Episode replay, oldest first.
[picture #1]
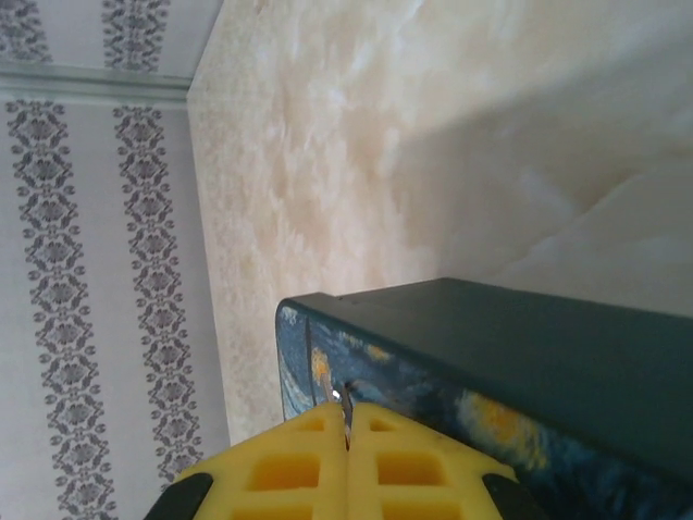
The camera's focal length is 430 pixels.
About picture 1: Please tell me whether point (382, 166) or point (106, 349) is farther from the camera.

point (106, 349)

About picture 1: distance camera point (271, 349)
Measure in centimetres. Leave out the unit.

42.2

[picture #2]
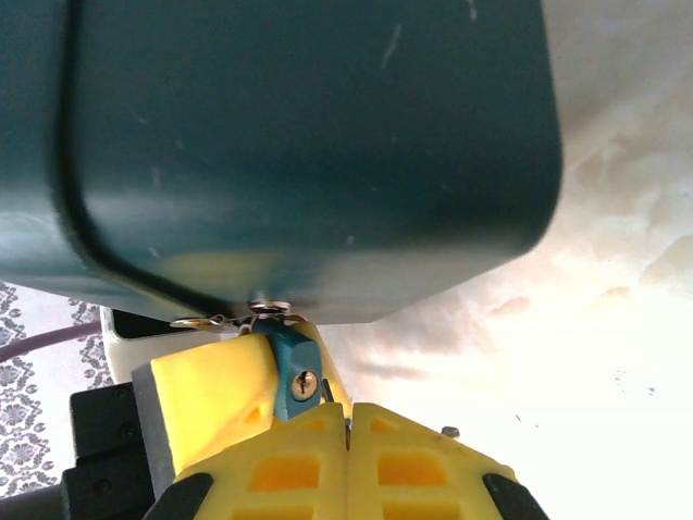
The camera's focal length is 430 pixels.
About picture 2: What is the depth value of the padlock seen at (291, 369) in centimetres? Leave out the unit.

11.1

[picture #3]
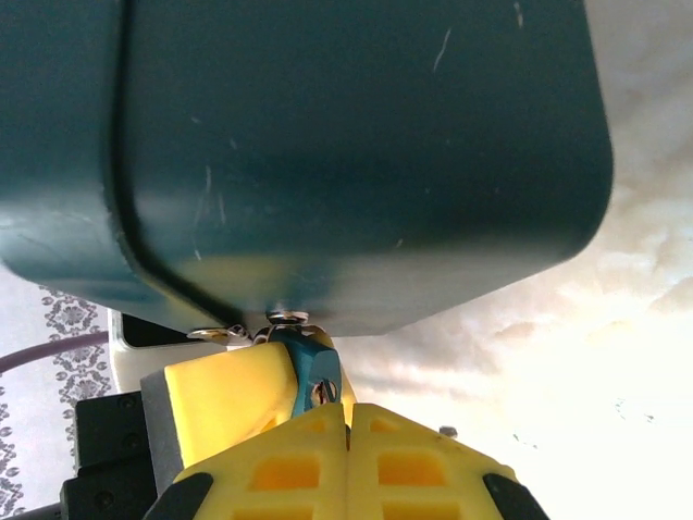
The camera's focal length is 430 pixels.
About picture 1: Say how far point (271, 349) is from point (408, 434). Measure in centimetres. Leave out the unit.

36.1

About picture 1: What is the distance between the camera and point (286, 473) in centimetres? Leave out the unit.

7.2

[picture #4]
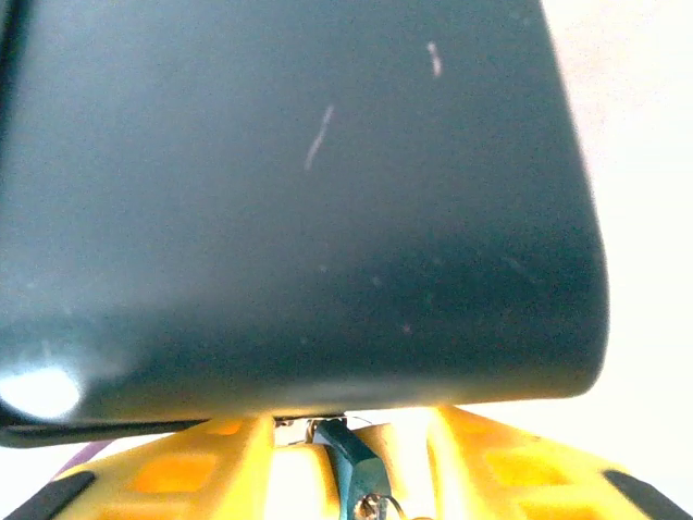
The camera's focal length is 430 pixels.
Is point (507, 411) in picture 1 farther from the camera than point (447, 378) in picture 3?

no

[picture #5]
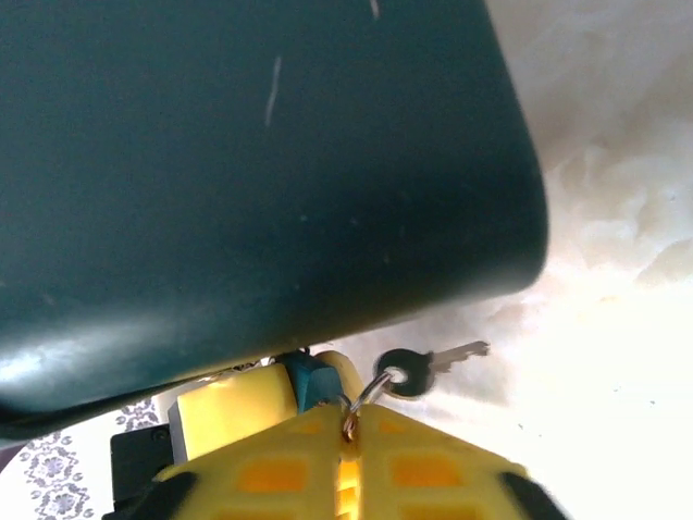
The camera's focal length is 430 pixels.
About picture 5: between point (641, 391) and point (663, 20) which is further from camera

point (641, 391)

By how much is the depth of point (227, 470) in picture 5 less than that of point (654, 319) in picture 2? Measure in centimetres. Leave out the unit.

5.5

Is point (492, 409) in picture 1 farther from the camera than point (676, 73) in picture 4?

no

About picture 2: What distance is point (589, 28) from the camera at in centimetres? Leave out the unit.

12.1

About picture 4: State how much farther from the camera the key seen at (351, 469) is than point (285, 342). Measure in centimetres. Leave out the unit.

3.5

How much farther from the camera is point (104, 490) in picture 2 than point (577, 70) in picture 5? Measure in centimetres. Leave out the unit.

3.3

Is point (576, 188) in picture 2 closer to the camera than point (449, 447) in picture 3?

no

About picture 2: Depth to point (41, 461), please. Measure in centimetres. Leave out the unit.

64.0

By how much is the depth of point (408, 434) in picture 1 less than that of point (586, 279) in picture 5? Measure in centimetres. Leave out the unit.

5.0

